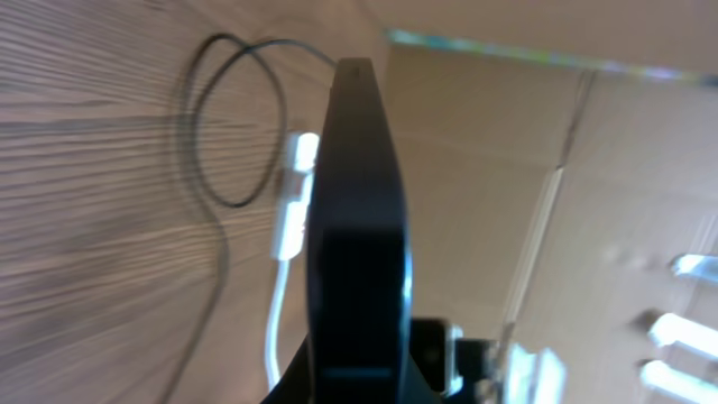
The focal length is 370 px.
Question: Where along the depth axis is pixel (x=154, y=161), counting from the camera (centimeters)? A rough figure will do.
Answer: Approx. 34 cm

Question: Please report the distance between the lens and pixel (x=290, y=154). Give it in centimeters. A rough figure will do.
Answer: Approx. 55 cm

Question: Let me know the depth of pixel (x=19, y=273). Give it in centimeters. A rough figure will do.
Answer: Approx. 26 cm

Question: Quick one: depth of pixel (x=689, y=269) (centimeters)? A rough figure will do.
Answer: Approx. 72 cm

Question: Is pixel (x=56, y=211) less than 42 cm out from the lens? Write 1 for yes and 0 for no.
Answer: 1

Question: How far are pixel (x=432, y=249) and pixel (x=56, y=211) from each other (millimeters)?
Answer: Approx. 752 mm

